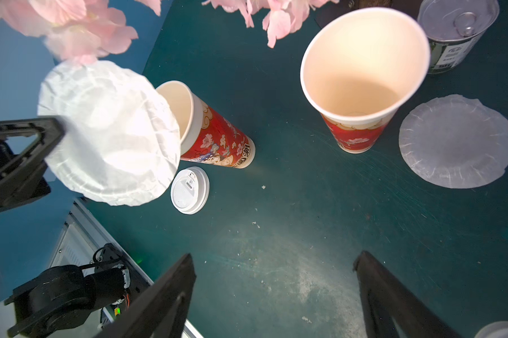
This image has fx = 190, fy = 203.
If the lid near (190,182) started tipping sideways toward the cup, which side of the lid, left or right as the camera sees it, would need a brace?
right
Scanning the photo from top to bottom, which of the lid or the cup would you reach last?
the lid
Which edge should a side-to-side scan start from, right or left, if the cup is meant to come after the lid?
left
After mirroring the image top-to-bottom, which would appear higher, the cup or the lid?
the lid
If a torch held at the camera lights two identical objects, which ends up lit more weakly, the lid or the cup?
the lid
